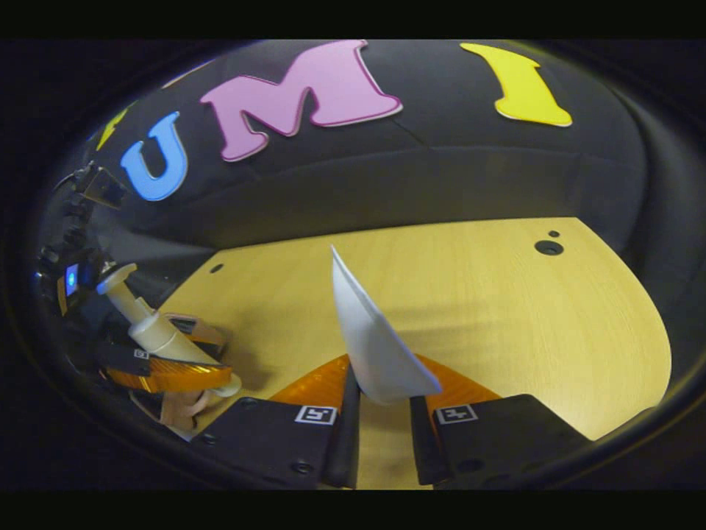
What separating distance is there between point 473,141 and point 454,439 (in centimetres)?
45.1

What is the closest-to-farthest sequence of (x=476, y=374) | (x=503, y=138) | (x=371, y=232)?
(x=476, y=374), (x=503, y=138), (x=371, y=232)

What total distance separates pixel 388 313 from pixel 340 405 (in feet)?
0.708

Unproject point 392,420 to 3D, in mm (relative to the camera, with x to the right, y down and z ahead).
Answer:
(31, 161, 153)

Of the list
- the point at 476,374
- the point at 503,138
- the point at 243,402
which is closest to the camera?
the point at 243,402

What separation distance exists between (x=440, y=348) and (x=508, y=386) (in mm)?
95

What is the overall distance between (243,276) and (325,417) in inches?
20.76

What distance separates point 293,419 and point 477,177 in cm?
47.6

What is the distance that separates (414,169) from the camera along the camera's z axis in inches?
14.92

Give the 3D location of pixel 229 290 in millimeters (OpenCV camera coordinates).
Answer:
(-309, 63, 483)

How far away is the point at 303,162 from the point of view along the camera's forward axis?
1.308 ft

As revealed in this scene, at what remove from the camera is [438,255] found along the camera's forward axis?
0.360 m

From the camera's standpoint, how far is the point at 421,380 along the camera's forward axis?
87mm

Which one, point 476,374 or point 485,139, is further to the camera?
point 485,139

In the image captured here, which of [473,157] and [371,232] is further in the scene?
[371,232]

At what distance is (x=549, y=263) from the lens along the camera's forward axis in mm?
256

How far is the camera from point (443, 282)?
0.990ft

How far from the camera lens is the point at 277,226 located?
1.855 feet

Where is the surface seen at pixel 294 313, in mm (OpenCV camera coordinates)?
(-97, 86, 346)

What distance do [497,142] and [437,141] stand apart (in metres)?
0.121

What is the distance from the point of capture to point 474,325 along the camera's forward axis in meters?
0.222

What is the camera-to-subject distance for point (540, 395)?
112mm

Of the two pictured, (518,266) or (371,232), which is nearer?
(518,266)
